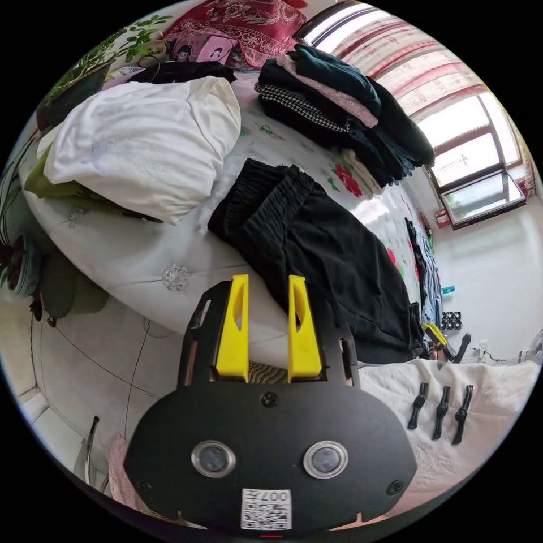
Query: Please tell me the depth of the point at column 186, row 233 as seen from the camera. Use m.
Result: Looks like 0.221 m.
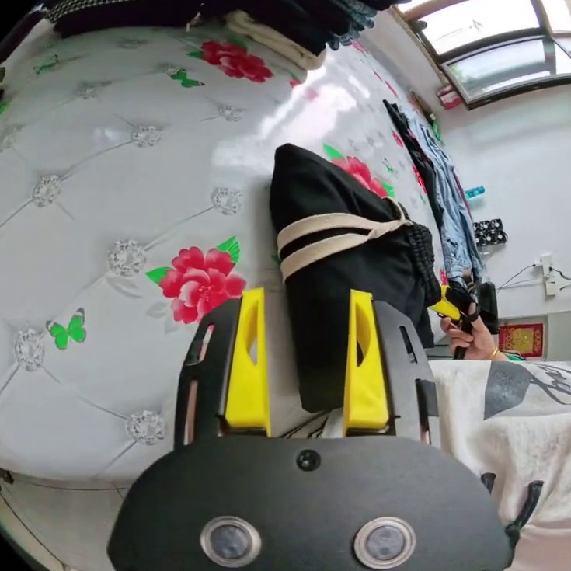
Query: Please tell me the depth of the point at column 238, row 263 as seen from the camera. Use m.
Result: Looks like 0.272 m.
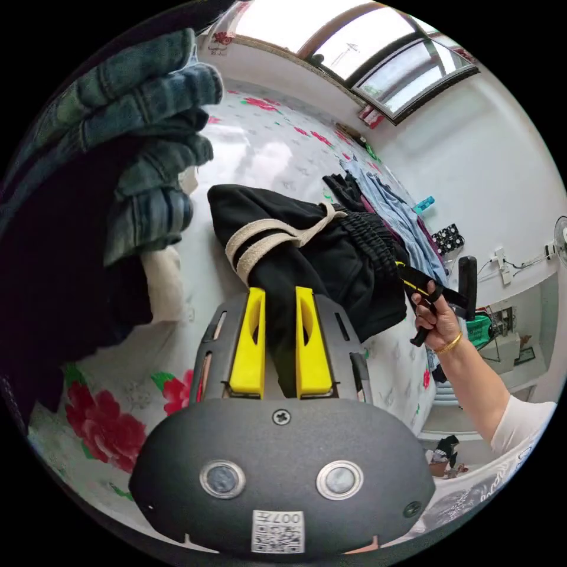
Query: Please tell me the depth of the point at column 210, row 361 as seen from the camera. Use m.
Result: Looks like 0.069 m.
